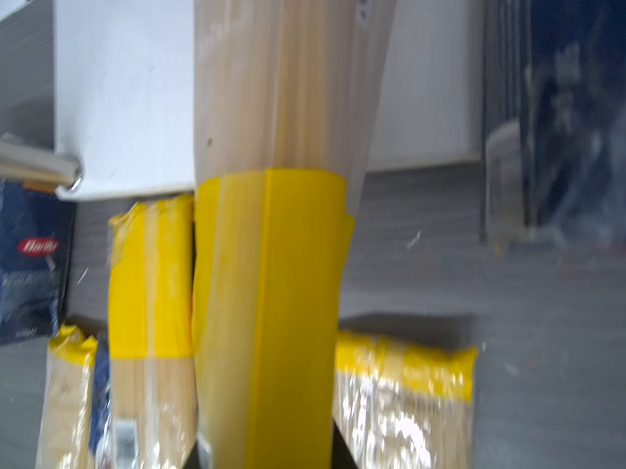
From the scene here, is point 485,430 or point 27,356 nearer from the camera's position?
point 485,430

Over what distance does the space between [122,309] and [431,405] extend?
24.3 cm

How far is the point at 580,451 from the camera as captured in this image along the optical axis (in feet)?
0.618

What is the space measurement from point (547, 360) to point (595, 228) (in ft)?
0.406

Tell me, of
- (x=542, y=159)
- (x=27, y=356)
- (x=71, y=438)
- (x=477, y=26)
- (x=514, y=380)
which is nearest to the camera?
(x=542, y=159)

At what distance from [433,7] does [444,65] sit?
2.6 cm

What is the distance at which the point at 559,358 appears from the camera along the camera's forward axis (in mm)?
191

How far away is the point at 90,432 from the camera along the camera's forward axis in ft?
0.856

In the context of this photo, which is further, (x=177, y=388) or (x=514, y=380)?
(x=177, y=388)

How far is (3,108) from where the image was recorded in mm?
343

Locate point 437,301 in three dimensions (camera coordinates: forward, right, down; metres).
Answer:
(0.208, 0.079, 0.041)

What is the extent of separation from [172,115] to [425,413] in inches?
9.29

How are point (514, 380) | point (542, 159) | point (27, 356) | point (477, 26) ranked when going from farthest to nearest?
point (27, 356)
point (514, 380)
point (477, 26)
point (542, 159)

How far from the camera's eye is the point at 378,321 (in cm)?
21.8

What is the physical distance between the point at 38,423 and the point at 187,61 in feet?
1.467

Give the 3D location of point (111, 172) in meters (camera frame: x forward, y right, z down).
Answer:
(0.201, -0.153, -0.044)

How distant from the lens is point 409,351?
0.633 ft

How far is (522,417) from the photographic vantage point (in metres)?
0.196

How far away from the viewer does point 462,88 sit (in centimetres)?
14.0

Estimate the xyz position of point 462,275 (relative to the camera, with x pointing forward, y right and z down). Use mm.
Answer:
(204, 92, 25)

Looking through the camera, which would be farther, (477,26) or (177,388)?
(177,388)

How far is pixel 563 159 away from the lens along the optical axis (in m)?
0.101

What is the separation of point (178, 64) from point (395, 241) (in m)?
0.185
